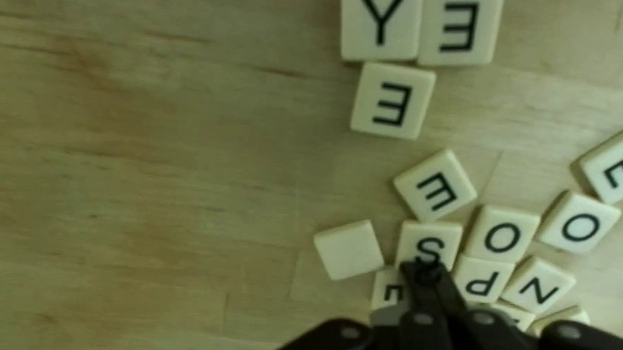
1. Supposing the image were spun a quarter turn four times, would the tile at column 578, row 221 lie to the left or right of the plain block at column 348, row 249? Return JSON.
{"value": "right"}
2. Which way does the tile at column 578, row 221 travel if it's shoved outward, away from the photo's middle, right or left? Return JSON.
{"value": "right"}
